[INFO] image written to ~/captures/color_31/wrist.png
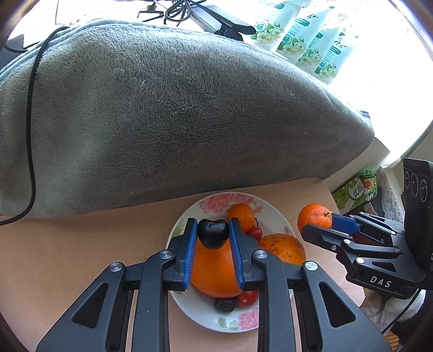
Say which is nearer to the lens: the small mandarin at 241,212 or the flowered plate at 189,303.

the flowered plate

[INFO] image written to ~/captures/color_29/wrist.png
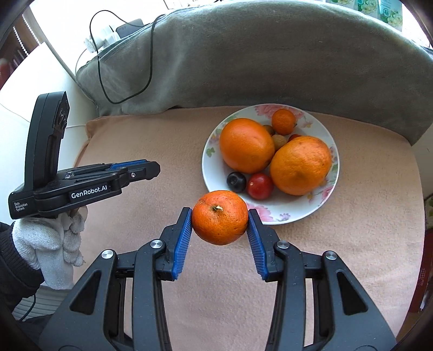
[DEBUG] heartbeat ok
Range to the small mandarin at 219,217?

10.3 cm

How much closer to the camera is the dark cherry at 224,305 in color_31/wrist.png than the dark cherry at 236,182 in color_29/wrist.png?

5.2 cm

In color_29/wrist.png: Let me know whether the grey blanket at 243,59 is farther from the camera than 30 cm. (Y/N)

N

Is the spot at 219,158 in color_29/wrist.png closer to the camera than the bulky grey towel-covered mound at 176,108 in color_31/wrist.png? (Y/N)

N

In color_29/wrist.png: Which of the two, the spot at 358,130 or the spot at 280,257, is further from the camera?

the spot at 358,130

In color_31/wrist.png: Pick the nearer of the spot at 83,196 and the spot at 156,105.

the spot at 156,105

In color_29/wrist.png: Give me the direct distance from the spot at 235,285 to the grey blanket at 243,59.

27.9 cm

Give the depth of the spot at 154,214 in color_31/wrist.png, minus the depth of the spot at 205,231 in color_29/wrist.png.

9.1 cm

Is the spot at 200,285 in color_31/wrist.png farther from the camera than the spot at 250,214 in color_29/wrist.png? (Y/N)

Y

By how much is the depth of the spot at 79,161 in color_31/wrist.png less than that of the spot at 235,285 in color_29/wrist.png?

6.9 cm

